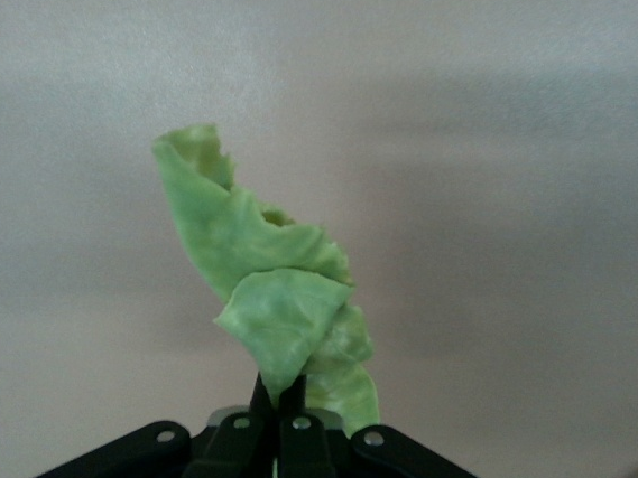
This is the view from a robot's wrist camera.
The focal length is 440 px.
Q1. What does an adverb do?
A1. An adverb modifies a verb, an adjective or another adverb.

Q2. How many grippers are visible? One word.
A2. One

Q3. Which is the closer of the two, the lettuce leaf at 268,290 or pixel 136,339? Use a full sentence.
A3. Of the lettuce leaf at 268,290 and pixel 136,339, the shallower in depth is the lettuce leaf at 268,290.

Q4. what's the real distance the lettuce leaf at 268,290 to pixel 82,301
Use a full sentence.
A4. The distance separating the lettuce leaf at 268,290 and pixel 82,301 is roughly 22cm.

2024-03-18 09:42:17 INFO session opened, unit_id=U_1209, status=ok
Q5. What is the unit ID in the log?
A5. U_1209

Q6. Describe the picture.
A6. A black gripper holds a crumpled, pale green leafy piece in front of a plain greyish surface.

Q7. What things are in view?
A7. a green leaf, a black gripper, a plain grey surface

